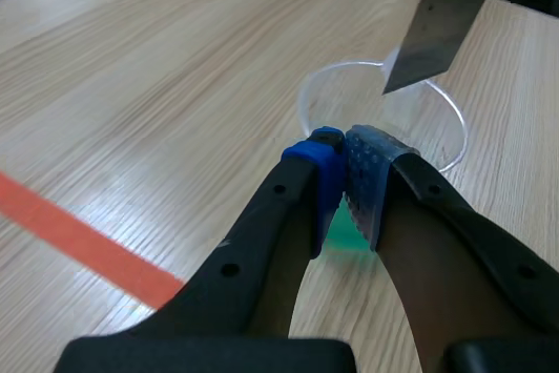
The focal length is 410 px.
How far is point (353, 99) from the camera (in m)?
0.259
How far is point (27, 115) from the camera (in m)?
0.298
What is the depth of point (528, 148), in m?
0.353
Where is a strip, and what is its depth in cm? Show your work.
Position in the image: (153, 286)
Edge pixels: (60, 250), (79, 220)
Size in pixels = √((79 - 60)² + (250 - 220)²) = 36 px
True size ≈ 1.9 cm
Distance = focal length × true size / size in pixels = 410 × 1.9 / 36 = 21.6 cm
